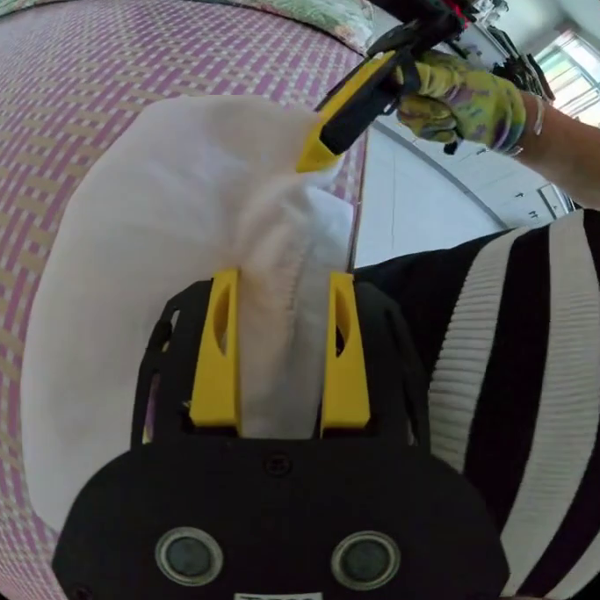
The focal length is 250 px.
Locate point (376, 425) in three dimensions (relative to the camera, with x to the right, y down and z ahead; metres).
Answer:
(0.022, 0.036, 0.065)

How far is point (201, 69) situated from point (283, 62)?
12.2 centimetres

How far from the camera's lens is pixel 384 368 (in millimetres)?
78

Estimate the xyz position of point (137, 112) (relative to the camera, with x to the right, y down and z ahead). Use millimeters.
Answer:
(-162, -181, 165)

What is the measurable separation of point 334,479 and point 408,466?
0.018 m

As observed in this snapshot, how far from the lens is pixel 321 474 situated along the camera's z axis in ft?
0.158

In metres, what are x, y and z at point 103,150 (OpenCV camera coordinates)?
(-0.175, -0.127, 0.149)

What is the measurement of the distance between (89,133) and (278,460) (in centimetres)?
28.9

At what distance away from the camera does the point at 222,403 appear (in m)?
0.067

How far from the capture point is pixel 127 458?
0.046 metres

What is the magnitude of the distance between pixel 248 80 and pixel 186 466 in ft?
1.132

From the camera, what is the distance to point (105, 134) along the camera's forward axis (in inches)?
5.96

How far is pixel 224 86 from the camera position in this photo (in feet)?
0.668

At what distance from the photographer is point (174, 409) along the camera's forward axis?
0.064m

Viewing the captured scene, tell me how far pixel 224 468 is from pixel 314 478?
20 mm

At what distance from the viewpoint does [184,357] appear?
0.078 m

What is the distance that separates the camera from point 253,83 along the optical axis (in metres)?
0.218

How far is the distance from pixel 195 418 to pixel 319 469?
3.7 cm
